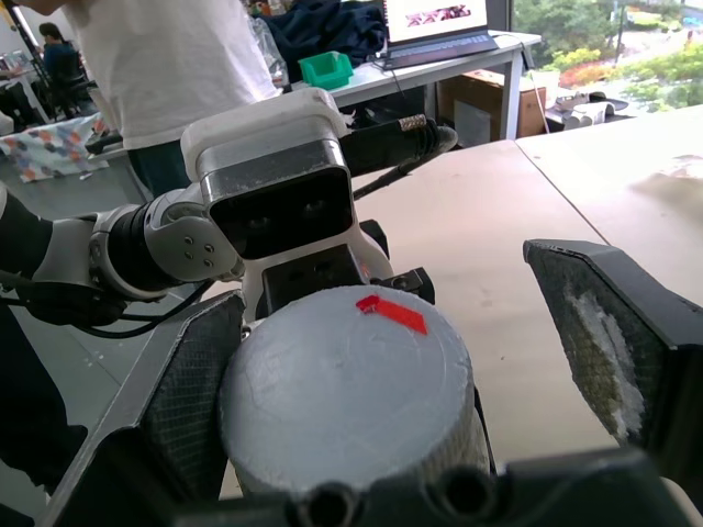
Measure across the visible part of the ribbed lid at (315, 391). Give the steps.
True span ≈ 4.6 cm
Edge pixels: (220, 404), (471, 372)
Span in pixels = √((471 - 220)² + (404 - 372)²) = 253 px
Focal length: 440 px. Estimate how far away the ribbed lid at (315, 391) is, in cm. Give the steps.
Distance = focal length · true span / span in pixels = 440 · 4.6 / 253 = 8.0 cm
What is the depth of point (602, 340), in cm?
7.2
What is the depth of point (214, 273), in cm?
26.5
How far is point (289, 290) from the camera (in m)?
0.143
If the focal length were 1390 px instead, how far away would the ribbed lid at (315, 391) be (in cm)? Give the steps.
Distance = focal length · true span / span in pixels = 1390 · 4.6 / 253 = 25.3 cm
